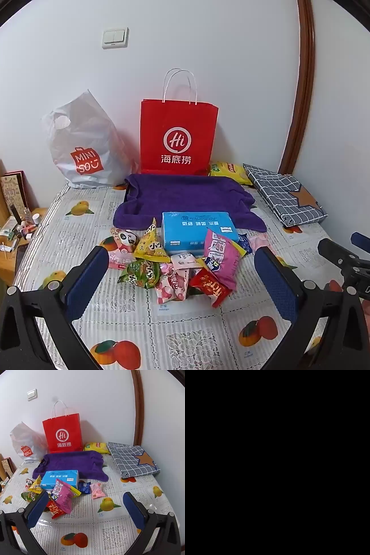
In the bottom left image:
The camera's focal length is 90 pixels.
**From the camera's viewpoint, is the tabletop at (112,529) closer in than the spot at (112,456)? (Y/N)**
Y

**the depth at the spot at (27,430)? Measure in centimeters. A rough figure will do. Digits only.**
42

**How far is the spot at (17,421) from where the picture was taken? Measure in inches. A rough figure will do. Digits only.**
19

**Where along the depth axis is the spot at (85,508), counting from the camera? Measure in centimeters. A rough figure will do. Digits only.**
28

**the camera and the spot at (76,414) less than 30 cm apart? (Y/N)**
N

